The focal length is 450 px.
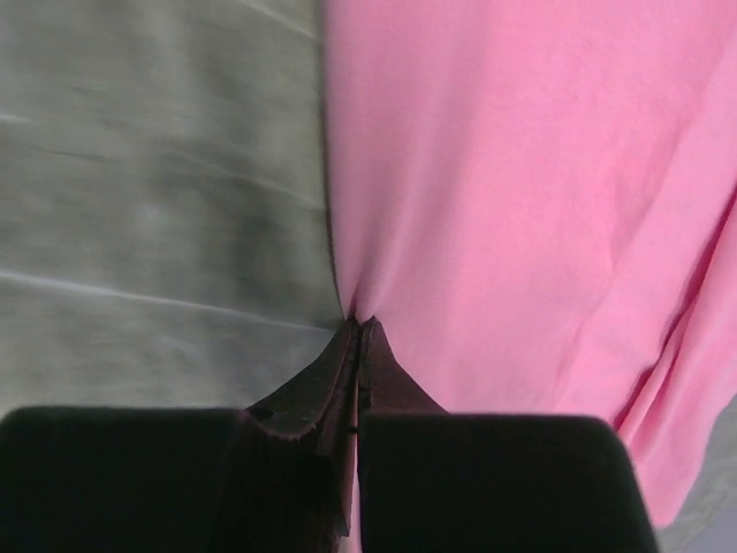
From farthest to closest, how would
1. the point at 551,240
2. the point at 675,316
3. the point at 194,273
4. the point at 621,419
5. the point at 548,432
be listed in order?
the point at 621,419, the point at 675,316, the point at 551,240, the point at 194,273, the point at 548,432

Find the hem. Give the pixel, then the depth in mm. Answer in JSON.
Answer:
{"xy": [359, 315], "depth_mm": 146}

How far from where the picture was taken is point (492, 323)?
17.1 centimetres

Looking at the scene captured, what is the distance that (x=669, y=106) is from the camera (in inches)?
5.76

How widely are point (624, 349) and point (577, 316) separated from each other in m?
0.045

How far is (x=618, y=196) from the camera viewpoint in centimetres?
16.0

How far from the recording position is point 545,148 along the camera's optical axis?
137 mm

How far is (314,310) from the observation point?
140 mm

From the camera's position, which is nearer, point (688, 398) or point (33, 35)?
point (33, 35)

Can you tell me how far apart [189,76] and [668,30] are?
0.132 meters

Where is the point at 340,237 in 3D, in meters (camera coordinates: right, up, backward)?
(-0.010, 0.010, -0.128)

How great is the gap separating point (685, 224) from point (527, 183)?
8.5cm

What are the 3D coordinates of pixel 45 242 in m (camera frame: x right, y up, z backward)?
(-0.076, 0.007, -0.103)

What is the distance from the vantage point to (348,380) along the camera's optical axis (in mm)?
96

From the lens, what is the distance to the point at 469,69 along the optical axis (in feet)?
0.372

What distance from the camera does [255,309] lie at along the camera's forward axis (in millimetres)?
133

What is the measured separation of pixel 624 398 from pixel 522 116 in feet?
0.585

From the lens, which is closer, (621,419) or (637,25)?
(637,25)
